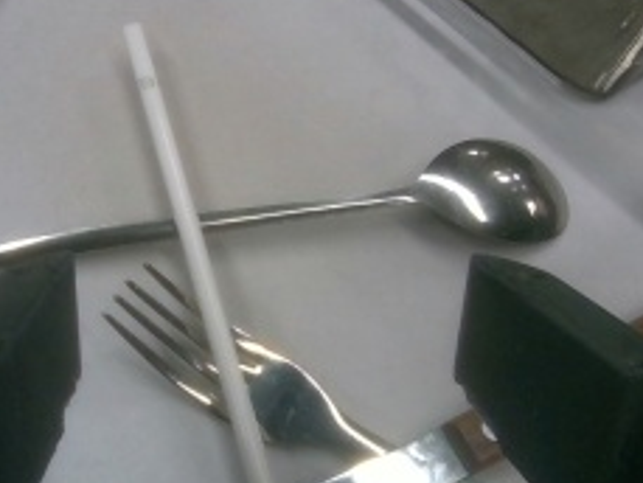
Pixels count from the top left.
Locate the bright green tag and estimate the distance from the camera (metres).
not visible
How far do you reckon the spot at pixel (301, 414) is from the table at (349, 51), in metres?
0.14
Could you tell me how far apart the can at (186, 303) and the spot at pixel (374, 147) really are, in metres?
can not found
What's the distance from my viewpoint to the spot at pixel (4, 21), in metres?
0.22
